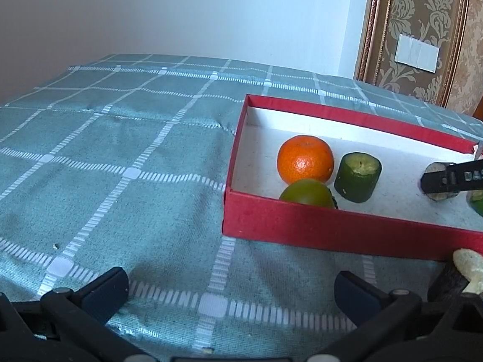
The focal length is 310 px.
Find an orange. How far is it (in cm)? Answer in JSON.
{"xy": [304, 155], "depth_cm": 21.8}
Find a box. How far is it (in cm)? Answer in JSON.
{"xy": [398, 222], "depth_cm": 16.4}
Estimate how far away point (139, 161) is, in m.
0.255
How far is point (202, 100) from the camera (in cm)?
39.6
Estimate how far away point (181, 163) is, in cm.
25.8
